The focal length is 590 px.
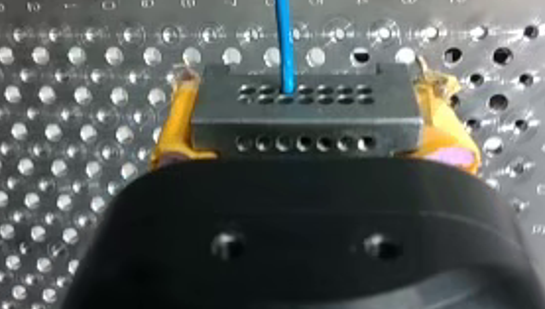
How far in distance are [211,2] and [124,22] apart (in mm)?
45

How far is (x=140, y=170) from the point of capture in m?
0.31

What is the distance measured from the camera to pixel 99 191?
322mm

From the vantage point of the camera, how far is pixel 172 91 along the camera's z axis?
0.29 m

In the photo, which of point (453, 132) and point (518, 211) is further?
point (518, 211)

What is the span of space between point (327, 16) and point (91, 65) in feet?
0.40

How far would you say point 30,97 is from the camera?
313 mm

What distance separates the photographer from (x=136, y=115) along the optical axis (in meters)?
0.30

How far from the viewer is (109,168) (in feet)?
1.03

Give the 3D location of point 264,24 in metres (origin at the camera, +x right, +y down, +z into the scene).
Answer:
(-0.004, -0.060, 0.273)

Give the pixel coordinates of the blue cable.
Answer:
[278,6]

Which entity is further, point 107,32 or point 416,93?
point 107,32

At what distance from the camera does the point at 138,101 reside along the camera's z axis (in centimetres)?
29.9

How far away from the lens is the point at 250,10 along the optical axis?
273 millimetres

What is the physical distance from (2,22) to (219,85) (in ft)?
0.71

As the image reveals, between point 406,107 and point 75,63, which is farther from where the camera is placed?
point 75,63

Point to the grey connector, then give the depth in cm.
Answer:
(302,109), 12.3 cm

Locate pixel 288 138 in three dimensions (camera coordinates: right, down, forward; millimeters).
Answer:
(3, -3, 122)
